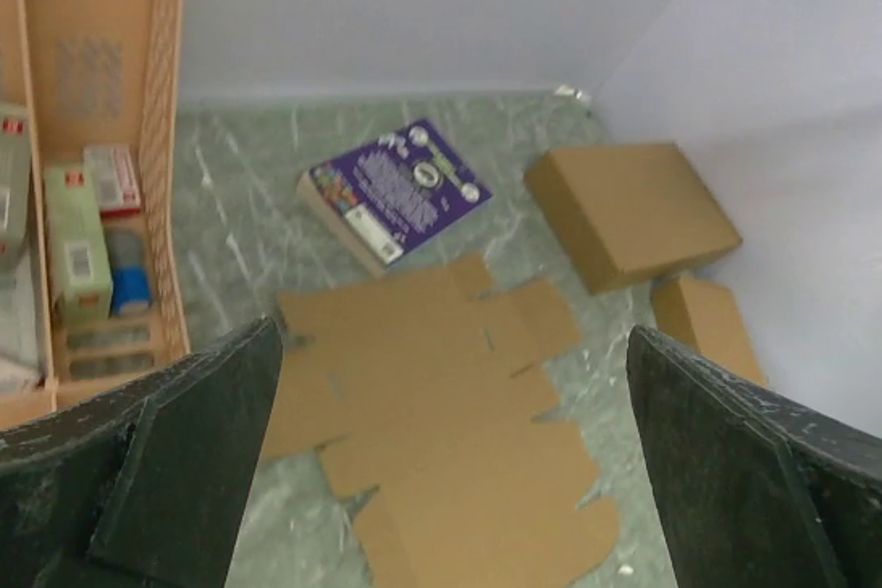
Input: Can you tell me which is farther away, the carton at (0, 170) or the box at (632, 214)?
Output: The box
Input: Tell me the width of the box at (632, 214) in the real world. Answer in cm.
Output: About 18.5 centimetres
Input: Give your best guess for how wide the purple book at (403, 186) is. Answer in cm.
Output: About 12.9 centimetres
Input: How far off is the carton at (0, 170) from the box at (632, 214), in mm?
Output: About 643 millimetres
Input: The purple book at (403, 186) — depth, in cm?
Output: About 69.8 centimetres
